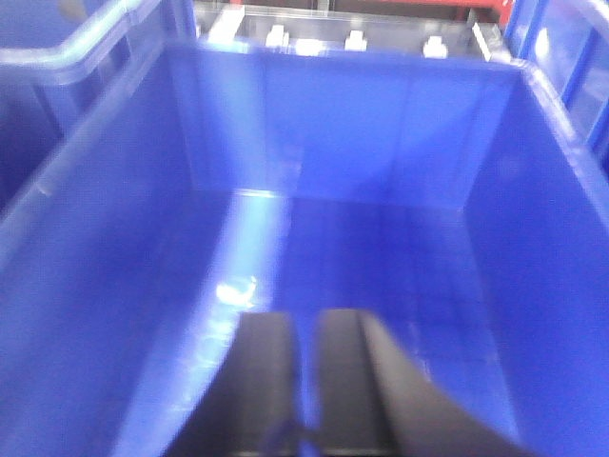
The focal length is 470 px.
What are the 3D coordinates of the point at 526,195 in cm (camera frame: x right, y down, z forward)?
(18.0, -1.5, 38.4)

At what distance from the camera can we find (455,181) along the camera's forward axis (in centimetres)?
50.9

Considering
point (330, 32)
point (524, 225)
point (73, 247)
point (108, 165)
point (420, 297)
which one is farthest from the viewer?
point (330, 32)

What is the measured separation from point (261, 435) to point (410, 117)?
432 mm

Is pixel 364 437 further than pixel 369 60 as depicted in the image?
No

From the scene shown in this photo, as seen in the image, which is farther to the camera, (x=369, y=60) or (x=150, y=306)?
(x=369, y=60)

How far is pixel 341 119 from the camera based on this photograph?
474 mm

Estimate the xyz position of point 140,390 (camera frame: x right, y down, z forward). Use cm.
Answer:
(-12.0, 13.0, 35.0)

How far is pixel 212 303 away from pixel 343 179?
0.198 m

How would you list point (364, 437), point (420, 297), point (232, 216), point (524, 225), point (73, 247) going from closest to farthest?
point (364, 437)
point (73, 247)
point (524, 225)
point (420, 297)
point (232, 216)

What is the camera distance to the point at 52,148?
14.99 inches

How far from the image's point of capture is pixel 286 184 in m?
0.525

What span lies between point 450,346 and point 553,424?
9.9 cm

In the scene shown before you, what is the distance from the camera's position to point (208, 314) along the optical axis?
40.5 cm

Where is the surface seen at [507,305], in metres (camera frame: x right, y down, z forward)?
(0.169, 0.076, 0.395)

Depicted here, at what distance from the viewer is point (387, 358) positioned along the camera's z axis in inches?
3.66

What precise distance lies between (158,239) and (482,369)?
0.299m

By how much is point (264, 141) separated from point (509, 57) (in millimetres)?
470

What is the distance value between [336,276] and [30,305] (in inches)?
10.32

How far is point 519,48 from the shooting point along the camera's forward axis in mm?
723

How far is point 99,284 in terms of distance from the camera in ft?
1.077

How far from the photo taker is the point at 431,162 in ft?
1.632

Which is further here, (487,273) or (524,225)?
(487,273)
